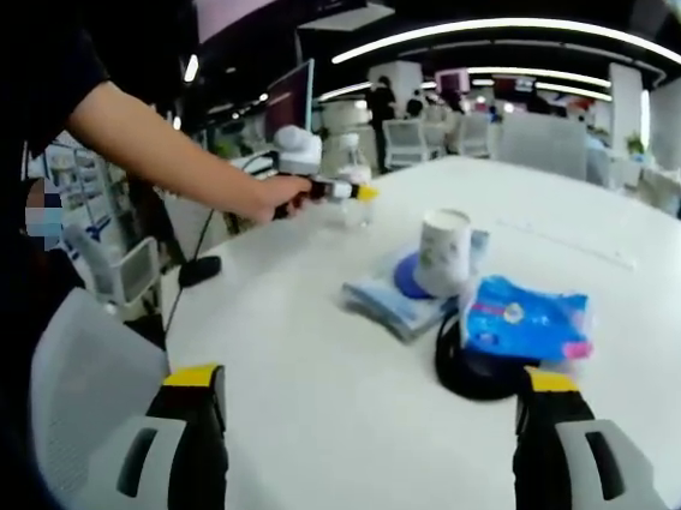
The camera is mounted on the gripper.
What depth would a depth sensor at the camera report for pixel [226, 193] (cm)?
I'd estimate 29.4 centimeters.
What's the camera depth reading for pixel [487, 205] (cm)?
It's about 48.8 centimeters away.
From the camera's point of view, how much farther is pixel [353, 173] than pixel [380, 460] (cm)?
Estimated 29.0 centimeters.
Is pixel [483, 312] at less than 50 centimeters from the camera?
Yes
